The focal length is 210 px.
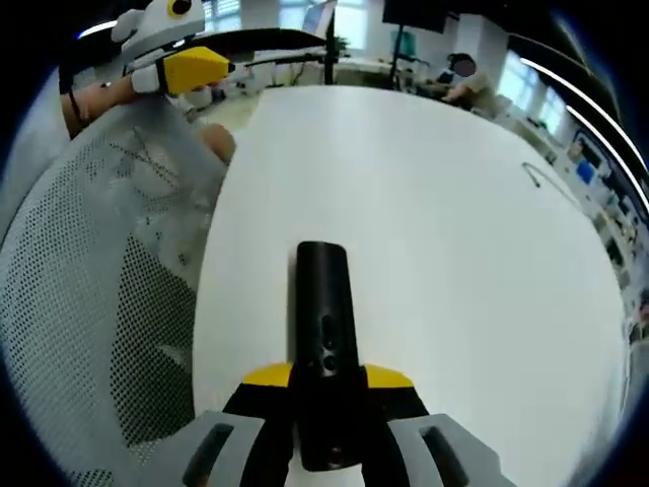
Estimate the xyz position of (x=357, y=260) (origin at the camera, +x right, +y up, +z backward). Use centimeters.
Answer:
(2.5, 0.0, -16.8)

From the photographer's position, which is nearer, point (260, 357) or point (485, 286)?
point (260, 357)

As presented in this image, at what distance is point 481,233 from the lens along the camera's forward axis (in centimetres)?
19.2

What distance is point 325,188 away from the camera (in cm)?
21.3

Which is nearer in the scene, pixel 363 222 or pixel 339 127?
pixel 363 222

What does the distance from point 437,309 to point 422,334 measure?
0.080 ft

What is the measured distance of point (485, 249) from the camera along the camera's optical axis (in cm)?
18.1

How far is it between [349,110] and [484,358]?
0.46m

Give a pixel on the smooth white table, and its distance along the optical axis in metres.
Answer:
(456, 263), 0.170 metres

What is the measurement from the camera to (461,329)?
138mm

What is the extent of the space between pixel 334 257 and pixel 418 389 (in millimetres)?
107

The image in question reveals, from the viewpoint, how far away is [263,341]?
132 mm

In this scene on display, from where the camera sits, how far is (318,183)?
217 millimetres

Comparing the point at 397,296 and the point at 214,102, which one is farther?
the point at 214,102

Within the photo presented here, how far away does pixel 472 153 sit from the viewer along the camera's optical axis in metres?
0.31

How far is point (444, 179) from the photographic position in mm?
240

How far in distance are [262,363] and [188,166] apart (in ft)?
0.72

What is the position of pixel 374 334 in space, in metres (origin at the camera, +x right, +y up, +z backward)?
(0.033, -0.050, -0.137)
